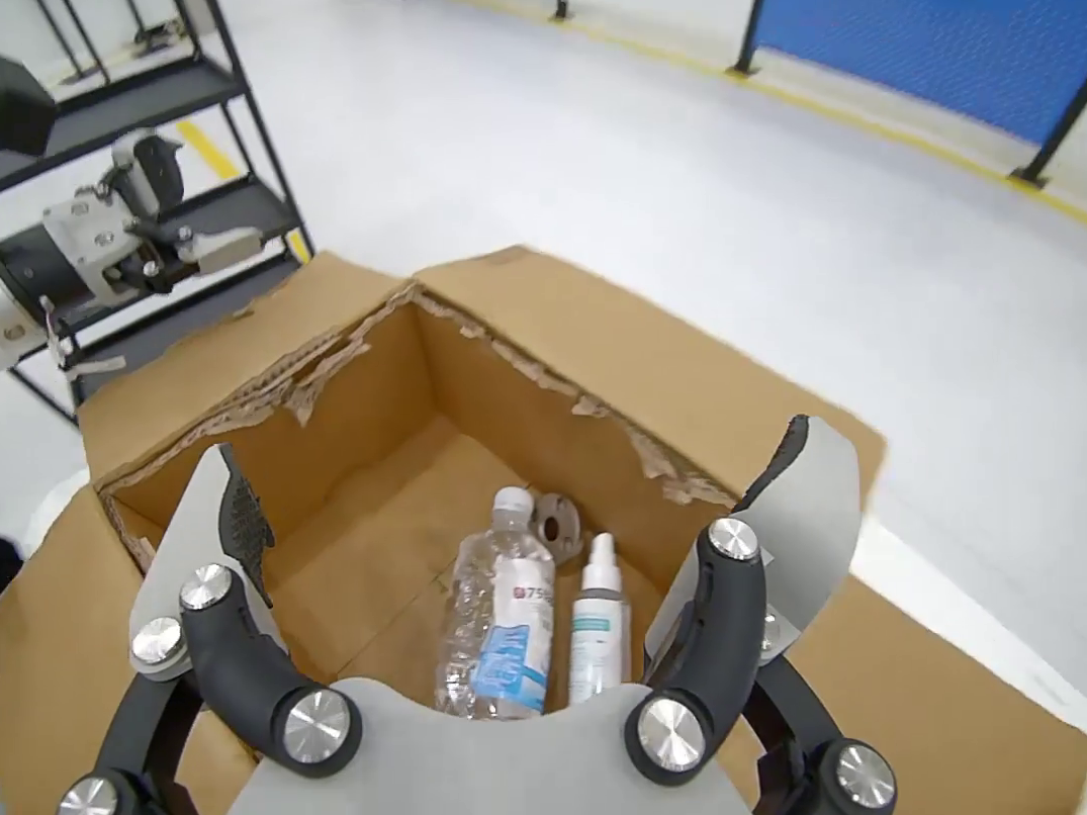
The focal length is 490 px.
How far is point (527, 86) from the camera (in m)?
2.462
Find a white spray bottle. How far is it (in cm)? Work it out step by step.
Pixel: (597, 631)
Edges: (571, 618), (630, 620)
Size in the image = √((630 - 571)² + (620 - 618)²) = 59 px
Physical size ≈ 4.0 cm
Distance from the camera = focal length · physical size / size in the image = 490 · 4.0 / 59 = 33.2 cm
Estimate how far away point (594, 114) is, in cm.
223.9
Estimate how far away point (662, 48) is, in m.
2.714
